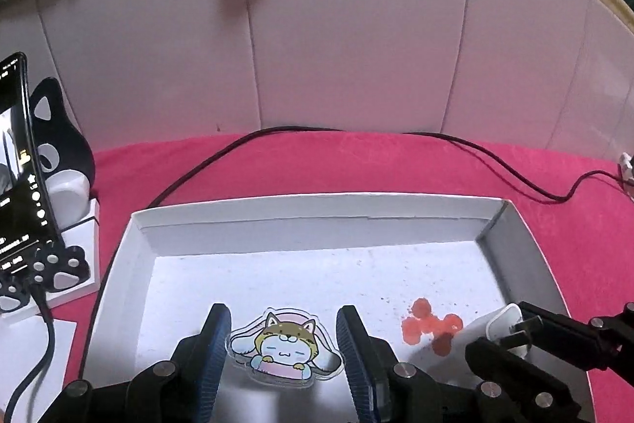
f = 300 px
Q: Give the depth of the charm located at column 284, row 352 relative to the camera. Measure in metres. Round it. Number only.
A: 0.10
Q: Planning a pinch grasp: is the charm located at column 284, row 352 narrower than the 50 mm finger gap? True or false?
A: true
